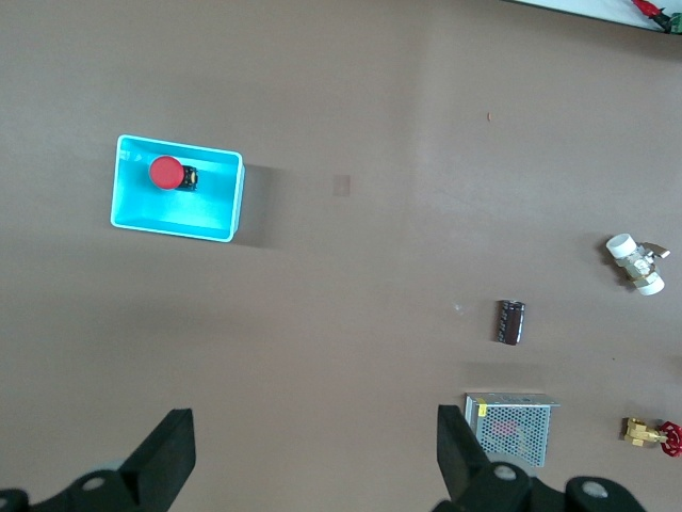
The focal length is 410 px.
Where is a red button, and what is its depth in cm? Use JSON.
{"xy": [166, 173], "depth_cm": 47.8}
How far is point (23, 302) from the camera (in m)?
0.558
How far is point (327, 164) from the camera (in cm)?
57.1
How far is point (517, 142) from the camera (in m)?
0.589
